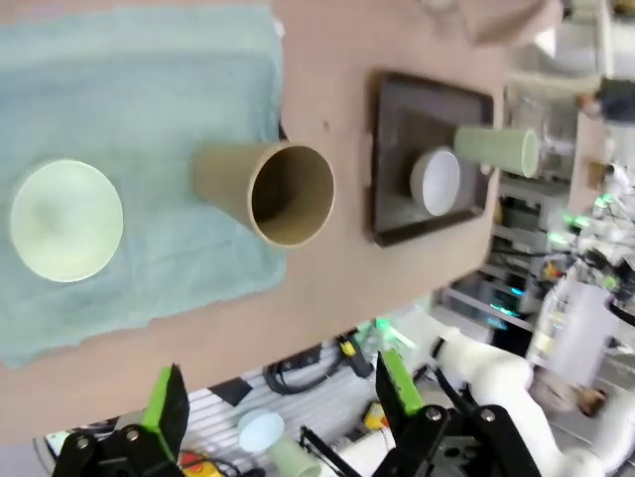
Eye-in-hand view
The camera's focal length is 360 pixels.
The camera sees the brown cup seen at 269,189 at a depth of 382 millimetres.
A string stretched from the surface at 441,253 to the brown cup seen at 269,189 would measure 516 millimetres.
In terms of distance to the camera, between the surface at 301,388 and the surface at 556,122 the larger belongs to the surface at 556,122.
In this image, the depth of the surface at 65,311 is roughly 333 millimetres.
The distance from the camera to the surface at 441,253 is 766 millimetres.
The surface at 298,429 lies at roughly 878 millimetres from the camera.
